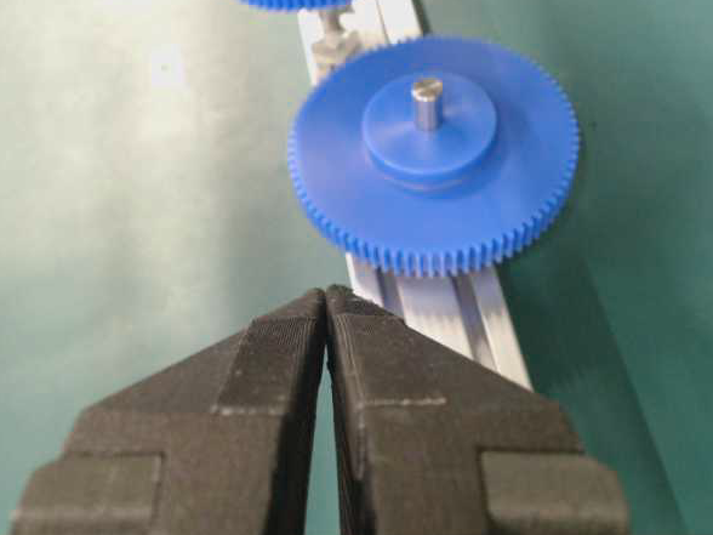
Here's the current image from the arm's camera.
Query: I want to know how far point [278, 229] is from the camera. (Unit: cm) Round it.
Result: Roughly 37 cm.
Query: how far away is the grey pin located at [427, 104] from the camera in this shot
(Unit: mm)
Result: Roughly 304 mm.
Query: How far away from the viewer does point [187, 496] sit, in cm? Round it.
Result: Roughly 7 cm.
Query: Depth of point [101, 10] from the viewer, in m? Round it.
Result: Roughly 0.47 m.
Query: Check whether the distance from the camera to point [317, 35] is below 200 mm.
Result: Nope.
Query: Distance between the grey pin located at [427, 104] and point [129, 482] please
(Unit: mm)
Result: Roughly 251 mm.
